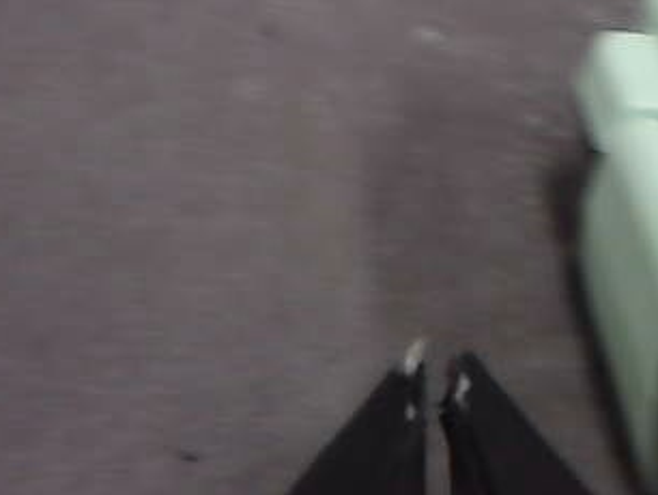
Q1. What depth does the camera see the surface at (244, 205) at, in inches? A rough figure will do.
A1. Maybe 14 in.

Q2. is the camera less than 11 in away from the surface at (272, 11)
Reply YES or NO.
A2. NO

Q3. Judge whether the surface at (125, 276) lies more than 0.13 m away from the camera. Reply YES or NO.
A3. YES

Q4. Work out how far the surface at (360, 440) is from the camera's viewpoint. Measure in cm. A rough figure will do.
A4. That's 10 cm.

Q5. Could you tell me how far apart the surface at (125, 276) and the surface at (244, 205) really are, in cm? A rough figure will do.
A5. Roughly 5 cm.

